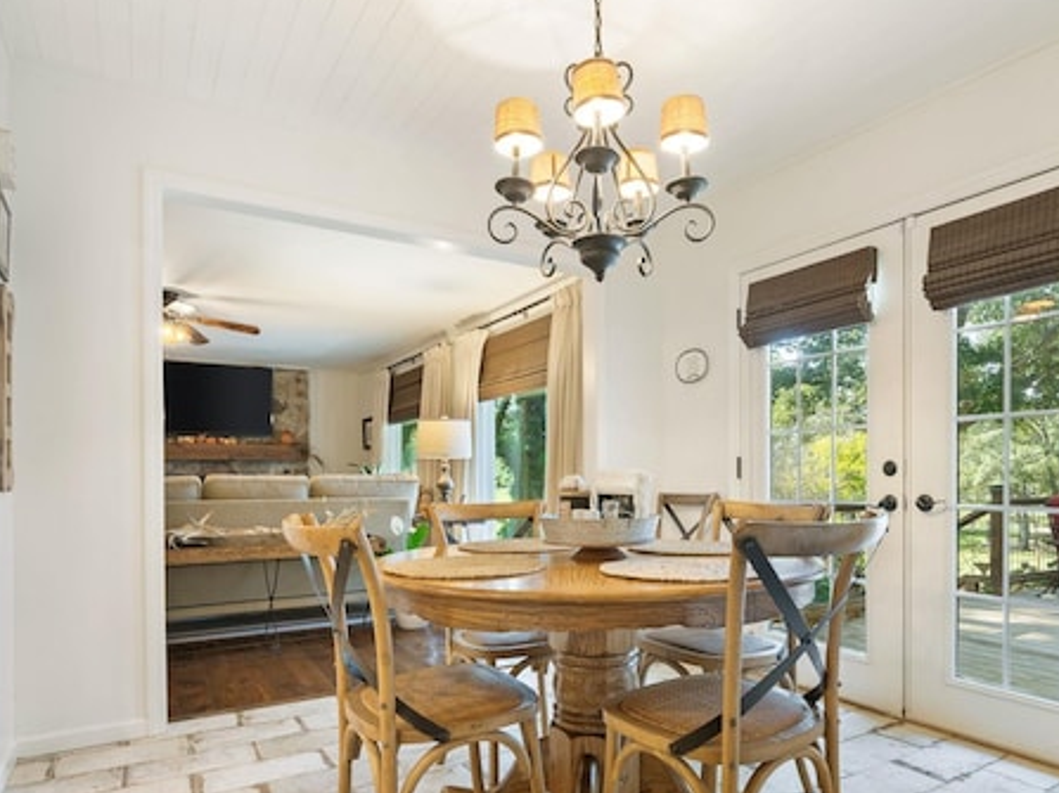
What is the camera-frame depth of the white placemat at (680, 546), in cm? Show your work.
Opposite edges: (631, 547), (731, 547)
Real size across the view ≈ 30.2 cm
Size in the image = 731 − 631 = 100 px
Focal length ≈ 710 px
Depth = focal length × real size / size in the image = 710 × 30.2 / 100 = 214.4 cm
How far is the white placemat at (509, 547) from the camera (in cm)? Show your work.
Opposite edges: (459, 547), (571, 547)
Real size across the view ≈ 35.5 cm
Size in the image = 571 − 459 = 112 px
Depth = focal length × real size / size in the image = 710 × 35.5 / 112 = 225.0 cm
